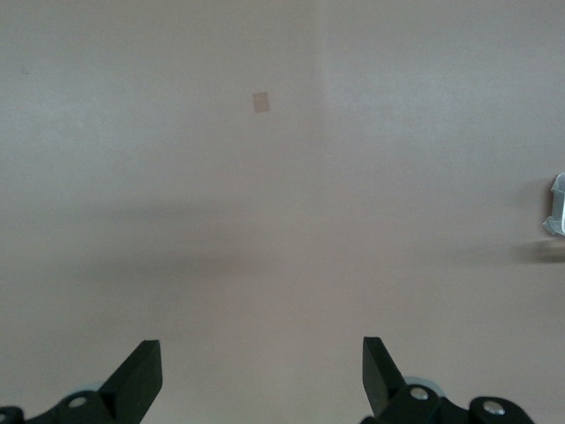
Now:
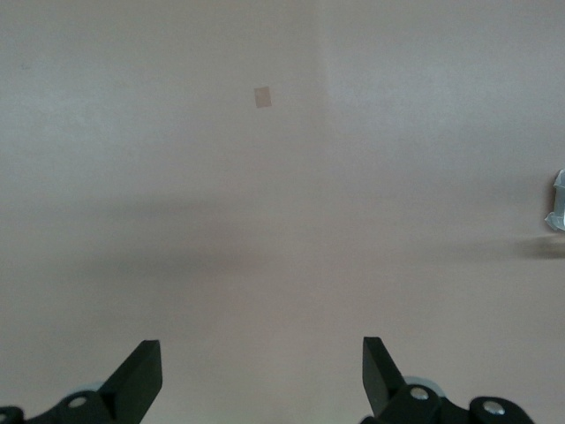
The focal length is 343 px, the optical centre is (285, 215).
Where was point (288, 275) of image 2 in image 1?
[286, 279]
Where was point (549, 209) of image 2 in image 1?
[547, 214]
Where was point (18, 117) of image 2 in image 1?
[17, 122]
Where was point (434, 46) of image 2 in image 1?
[432, 51]
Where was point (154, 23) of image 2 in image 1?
[153, 29]
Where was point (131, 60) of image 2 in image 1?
[130, 66]
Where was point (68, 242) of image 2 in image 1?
[67, 246]
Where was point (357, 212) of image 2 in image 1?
[356, 216]
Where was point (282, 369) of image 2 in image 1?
[280, 374]
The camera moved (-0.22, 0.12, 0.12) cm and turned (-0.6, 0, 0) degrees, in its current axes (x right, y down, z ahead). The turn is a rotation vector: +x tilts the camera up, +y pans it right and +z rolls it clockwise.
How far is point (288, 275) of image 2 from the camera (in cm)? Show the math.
Same point in image 1: (286, 279)
Lens distortion: small
With the camera's turn undone = (286, 279) rotated by (0.6, 0, 0) degrees = (286, 275)
Parallax in x = 286 - 288 = -2 px, too small to triangulate
Estimated depth ≈ 59.4 cm
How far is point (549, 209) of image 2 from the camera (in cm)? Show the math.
Same point in image 1: (547, 214)
Lens distortion: small
With the camera's turn undone = (547, 214) rotated by (0.6, 0, 0) degrees = (547, 210)
Parallax in x = 547 - 549 = -2 px, too small to triangulate
Estimated depth ≈ 56.9 cm
